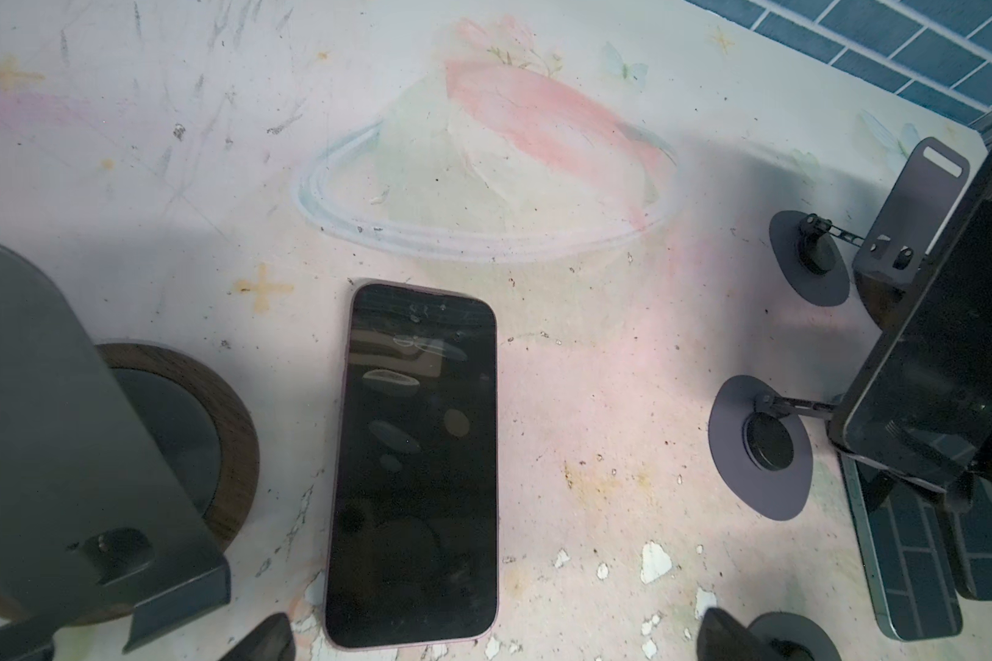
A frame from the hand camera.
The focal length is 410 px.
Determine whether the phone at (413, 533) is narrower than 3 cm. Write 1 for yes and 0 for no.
0
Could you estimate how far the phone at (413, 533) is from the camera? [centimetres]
17.7 cm
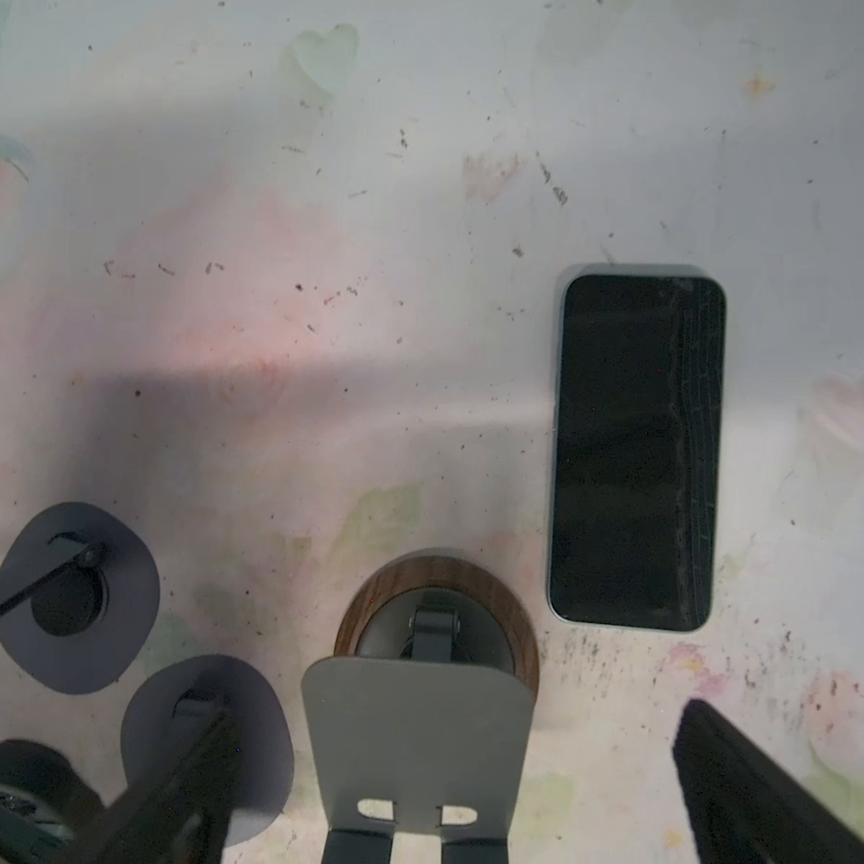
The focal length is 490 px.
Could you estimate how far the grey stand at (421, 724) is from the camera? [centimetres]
15.0 cm
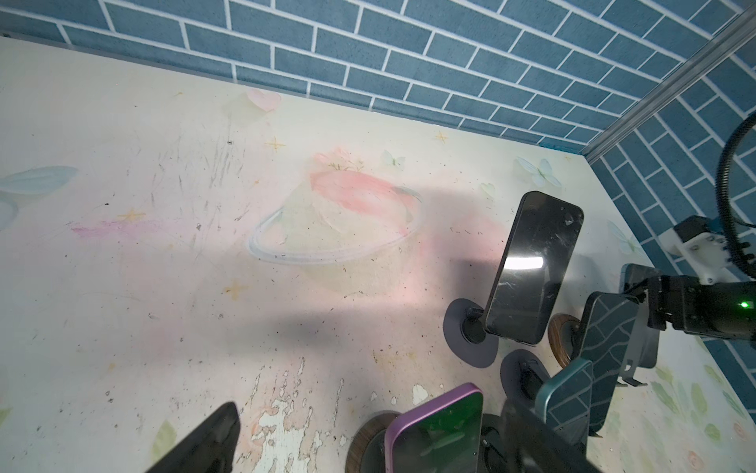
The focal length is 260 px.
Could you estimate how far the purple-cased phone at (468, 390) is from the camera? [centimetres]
16.8 cm
